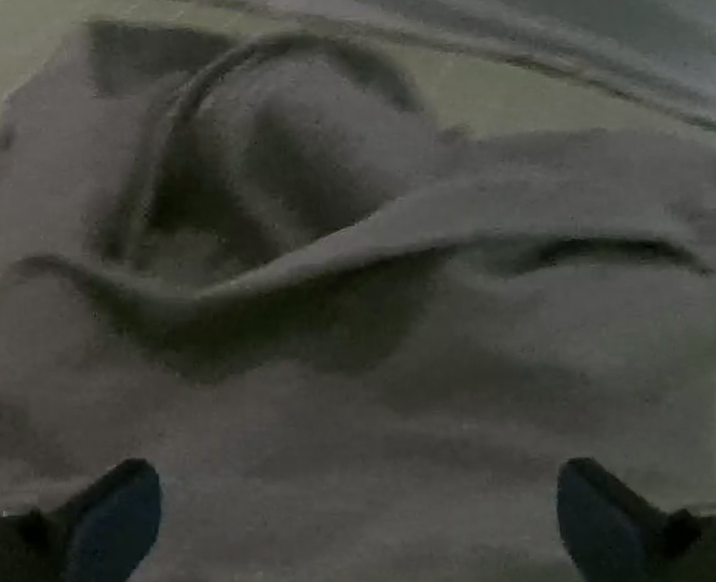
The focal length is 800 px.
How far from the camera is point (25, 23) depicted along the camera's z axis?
1.505 feet

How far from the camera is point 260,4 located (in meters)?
0.497

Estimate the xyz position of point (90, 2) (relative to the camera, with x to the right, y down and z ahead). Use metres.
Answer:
(-0.176, -0.187, 0.487)

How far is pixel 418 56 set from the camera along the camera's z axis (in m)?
0.482

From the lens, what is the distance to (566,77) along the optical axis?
1.596 feet

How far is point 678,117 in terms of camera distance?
0.474 m

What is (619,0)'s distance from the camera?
45.2 centimetres

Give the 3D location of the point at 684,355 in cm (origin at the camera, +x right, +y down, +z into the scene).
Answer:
(10.8, 2.2, 25.3)

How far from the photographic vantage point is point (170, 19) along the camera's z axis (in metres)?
0.481

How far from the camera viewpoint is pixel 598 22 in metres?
0.468

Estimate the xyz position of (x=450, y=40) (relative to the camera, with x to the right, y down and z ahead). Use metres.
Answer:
(0.058, -0.156, 0.486)

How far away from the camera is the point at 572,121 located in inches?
17.74
